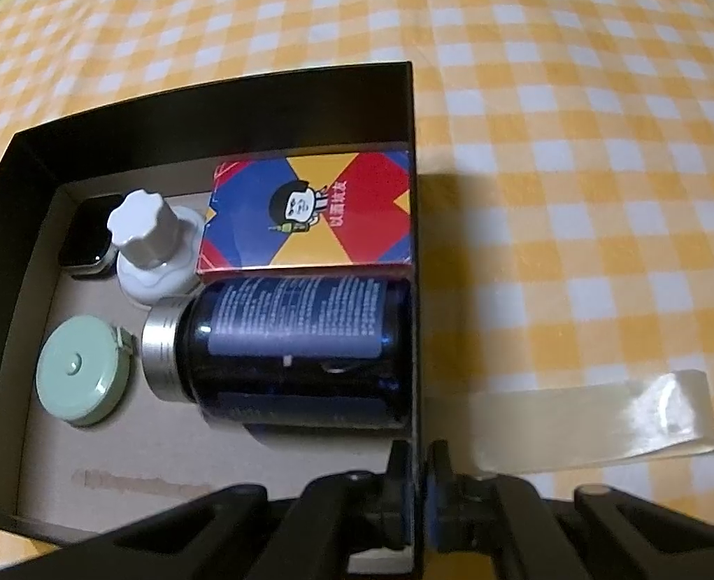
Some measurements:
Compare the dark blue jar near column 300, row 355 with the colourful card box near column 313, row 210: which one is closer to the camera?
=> The dark blue jar, I think.
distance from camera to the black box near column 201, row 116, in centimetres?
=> Estimated at 21.4 centimetres.
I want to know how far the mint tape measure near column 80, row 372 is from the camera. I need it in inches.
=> The mint tape measure near column 80, row 372 sits about 8.2 inches away.
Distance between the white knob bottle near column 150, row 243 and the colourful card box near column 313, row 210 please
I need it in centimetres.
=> Estimated: 7.2 centimetres.
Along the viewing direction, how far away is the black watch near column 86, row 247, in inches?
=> About 9.5 inches from the camera.
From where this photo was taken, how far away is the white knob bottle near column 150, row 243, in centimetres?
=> Close to 21.1 centimetres.
